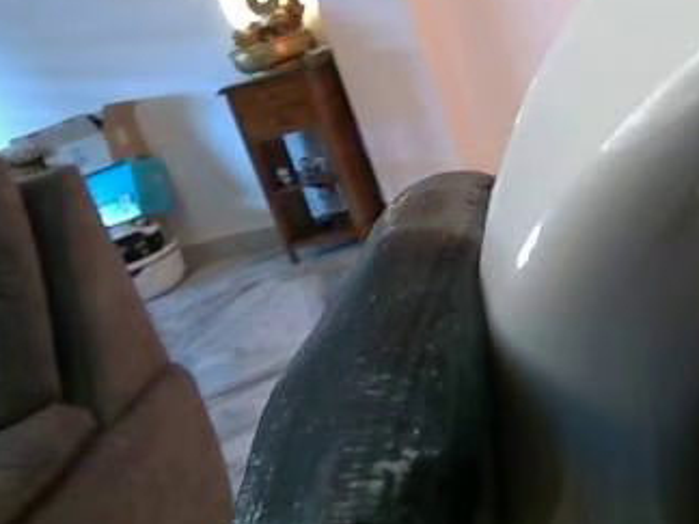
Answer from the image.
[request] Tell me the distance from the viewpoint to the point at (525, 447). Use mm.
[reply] 68 mm.
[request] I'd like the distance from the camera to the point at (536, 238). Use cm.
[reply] 5.8 cm.
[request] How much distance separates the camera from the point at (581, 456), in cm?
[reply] 6.6 cm.
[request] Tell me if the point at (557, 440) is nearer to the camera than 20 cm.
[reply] Yes.
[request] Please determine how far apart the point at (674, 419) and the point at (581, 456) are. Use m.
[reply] 0.008 m.
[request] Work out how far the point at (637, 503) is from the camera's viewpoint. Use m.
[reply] 0.069 m.
